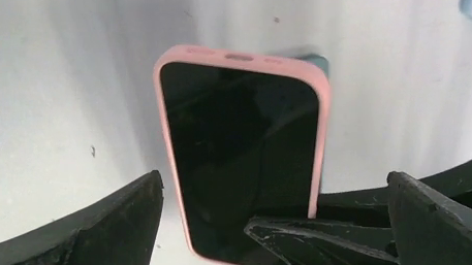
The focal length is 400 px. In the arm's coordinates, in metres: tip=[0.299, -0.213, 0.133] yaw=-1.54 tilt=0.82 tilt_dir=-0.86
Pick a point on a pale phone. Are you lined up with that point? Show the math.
Pale phone: pixel (244, 116)
Where the gripper would land, going straight down: (200, 138)
Offset right in the picture ≈ 0.012 m
Offset up in the picture ≈ 0.014 m
Picture right, in the arm's axes = (cos(yaw), sin(yaw)) = (cos(-1.54), sin(-1.54)) = (0.031, -1.000)
Picture up, in the arm's axes = (-sin(yaw), cos(yaw)) = (1.000, 0.031)
Move = offset right × picture right + offset up × picture up = 0.012 × (0.031, -1.000) + 0.014 × (1.000, 0.031) = (0.014, -0.012) m
Goal = tip + move = (0.299, -0.213) + (0.014, -0.012) = (0.313, -0.225) m
Distance to move = √(0.014² + (-0.012)²) = 0.018 m
Lined up (within 0.02 m)? 0.018 < 0.02, so yes
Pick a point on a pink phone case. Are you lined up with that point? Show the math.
Pink phone case: pixel (190, 54)
Where the gripper would land, going straight down: (200, 138)
Offset right in the picture ≈ -0.005 m
Offset up in the picture ≈ 0.041 m
Picture right, in the arm's axes = (cos(yaw), sin(yaw)) = (cos(-1.54), sin(-1.54)) = (0.031, -1.000)
Picture up, in the arm's axes = (-sin(yaw), cos(yaw)) = (1.000, 0.031)
Move = offset right × picture right + offset up × picture up = -0.005 × (0.031, -1.000) + 0.041 × (1.000, 0.031) = (0.041, 0.006) m
Goal = tip + move = (0.299, -0.213) + (0.041, 0.006) = (0.340, -0.207) m
Distance to move = √(0.041² + 0.006²) = 0.041 m
Lined up (within 0.02 m)? 0.041 ≥ 0.02, so no
